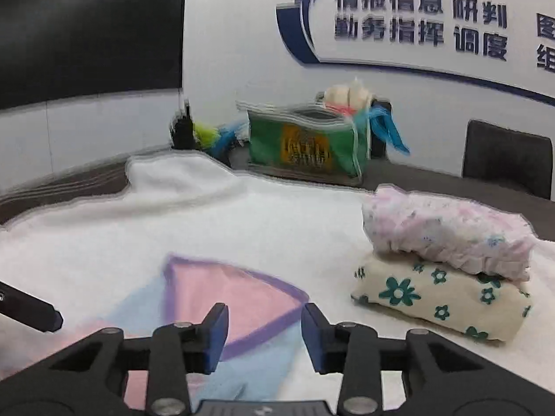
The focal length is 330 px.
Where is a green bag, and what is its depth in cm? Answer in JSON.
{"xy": [309, 142], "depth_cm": 69.9}
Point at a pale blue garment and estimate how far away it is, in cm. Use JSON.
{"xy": [252, 376], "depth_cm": 21.9}
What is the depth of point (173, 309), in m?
0.287
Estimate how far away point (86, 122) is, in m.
1.900
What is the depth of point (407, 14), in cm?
194.4
